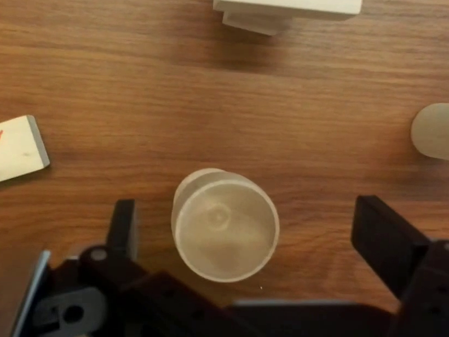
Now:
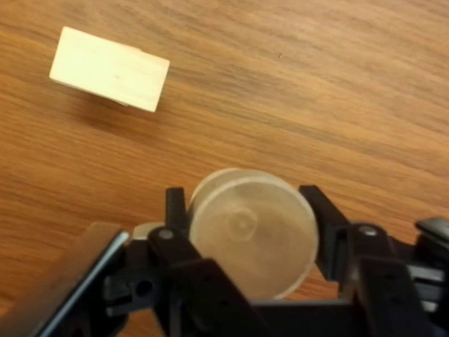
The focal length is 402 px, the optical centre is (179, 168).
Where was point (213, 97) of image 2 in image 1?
[374, 0]
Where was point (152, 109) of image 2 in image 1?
[355, 11]
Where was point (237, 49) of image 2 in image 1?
out of view
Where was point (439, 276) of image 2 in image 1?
on the gripper
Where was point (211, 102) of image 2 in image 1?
[373, 7]
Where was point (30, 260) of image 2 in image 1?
hidden
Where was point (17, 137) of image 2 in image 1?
[149, 105]
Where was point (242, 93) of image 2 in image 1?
out of view
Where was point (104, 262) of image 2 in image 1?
on the gripper
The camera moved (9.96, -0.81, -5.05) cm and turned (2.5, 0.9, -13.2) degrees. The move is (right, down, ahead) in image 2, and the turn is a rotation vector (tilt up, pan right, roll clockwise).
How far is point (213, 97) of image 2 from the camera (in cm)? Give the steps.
Match in image 1: (374, 0)
Lens distortion: small
Without the rotation = (374, 0) rotated by (-2.5, -0.9, 13.2) degrees = (394, 68)
Parallax in x = 394 - 213 = 181 px
Pixels from centre = 394 - 179 = 215 px
Depth = (focal length * move right - pixels from centre * move ahead) / parallax = (402 * 9.96 - 215 * (-5.05)) / 181 = (4003.92 - (-1085.75)) / 181 = 5089.67 / 181 = 28.1 cm
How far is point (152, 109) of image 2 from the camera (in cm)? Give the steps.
Match in image 1: (355, 11)
Lens distortion: small
Without the rotation = (355, 11) rotated by (-2.5, -0.9, 13.2) degrees = (374, 74)
Parallax in x = 374 - 152 = 222 px
Pixels from centre = 374 - 179 = 195 px
Depth = (focal length * move right - pixels from centre * move ahead) / parallax = (402 * 9.96 - 195 * (-5.05)) / 222 = (4003.92 - (-984.75)) / 222 = 4988.67 / 222 = 22.5 cm
